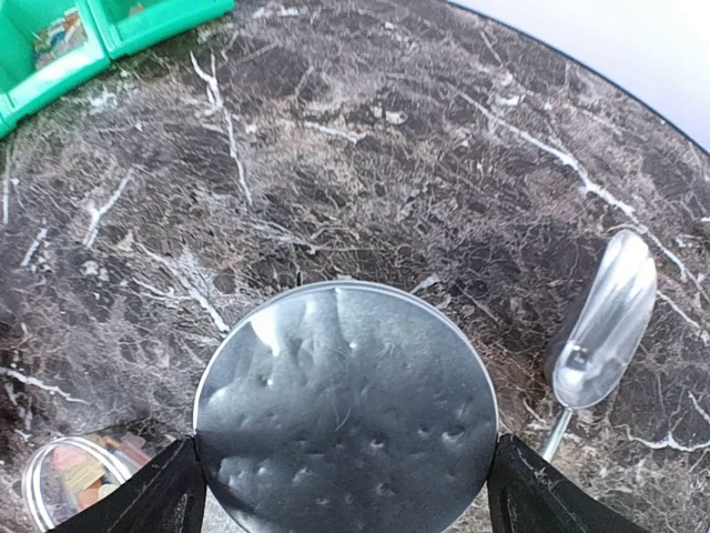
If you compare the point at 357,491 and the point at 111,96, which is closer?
the point at 357,491

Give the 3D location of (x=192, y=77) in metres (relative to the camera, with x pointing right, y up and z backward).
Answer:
(-0.131, 0.163, -0.281)

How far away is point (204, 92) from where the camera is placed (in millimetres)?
277

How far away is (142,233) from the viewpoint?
0.25 metres

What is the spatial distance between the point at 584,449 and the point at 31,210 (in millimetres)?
482

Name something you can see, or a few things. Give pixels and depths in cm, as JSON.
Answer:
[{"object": "metal scoop", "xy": [605, 322], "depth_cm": 19.1}, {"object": "jar", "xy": [83, 478], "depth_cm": 16.4}, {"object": "round metal lid", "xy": [344, 405], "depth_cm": 9.2}, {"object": "green bins", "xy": [103, 28], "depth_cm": 23.6}]

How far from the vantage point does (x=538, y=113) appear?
282 millimetres

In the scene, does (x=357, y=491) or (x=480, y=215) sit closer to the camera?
(x=357, y=491)

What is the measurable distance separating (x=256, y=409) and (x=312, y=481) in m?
0.02

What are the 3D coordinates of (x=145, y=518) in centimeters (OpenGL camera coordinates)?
(-4.3, -5.4, -6.2)

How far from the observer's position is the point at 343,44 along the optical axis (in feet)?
0.96

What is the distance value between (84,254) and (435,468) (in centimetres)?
27.6

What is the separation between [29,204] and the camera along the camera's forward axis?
0.25m

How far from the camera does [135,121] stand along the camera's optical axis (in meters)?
0.27

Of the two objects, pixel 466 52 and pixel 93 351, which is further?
pixel 466 52

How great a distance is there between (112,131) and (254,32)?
154 millimetres

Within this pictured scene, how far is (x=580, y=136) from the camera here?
0.915 ft

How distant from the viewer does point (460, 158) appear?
267 millimetres
